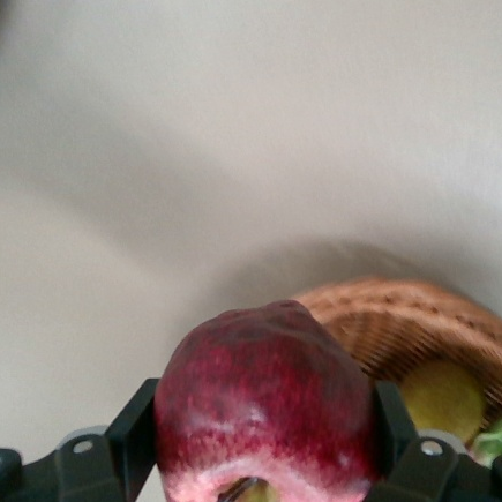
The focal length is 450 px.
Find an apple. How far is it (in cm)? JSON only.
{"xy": [264, 416], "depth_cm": 11.6}
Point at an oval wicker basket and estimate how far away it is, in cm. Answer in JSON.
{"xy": [395, 326], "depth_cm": 32.7}
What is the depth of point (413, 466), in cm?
10.3
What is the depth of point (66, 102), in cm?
30.0
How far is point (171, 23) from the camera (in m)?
0.286
